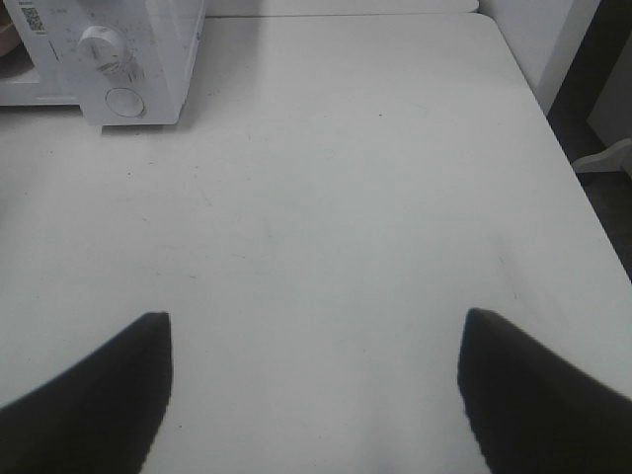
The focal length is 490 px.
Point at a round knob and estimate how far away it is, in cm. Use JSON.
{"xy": [102, 46], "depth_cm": 42.7}
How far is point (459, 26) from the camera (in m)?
0.674
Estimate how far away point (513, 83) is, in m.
0.592
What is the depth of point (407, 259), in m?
0.427
